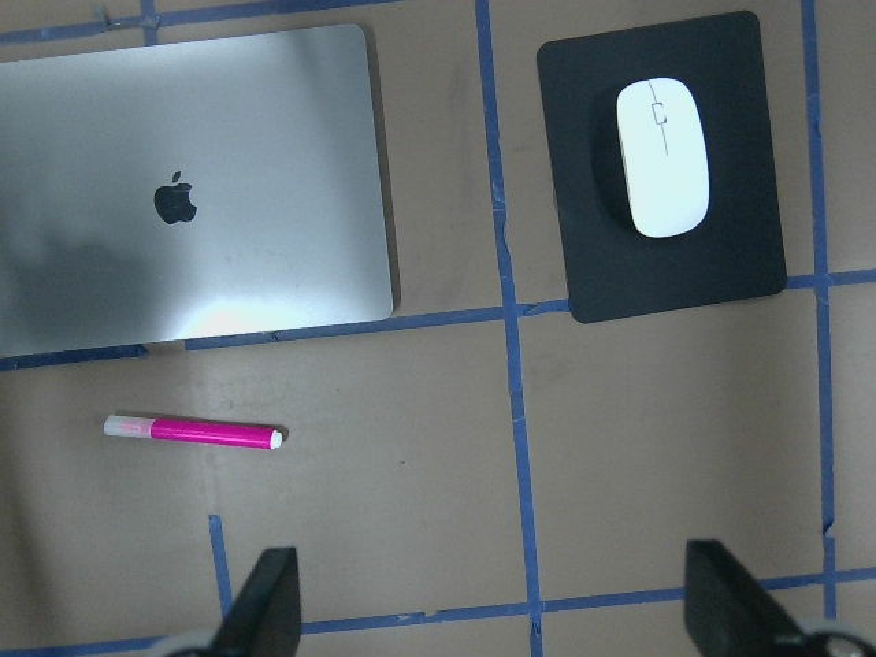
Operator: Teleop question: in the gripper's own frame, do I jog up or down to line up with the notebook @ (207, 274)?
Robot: Up
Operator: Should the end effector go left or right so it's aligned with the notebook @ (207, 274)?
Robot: Left
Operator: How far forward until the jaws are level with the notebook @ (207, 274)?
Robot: 32 centimetres
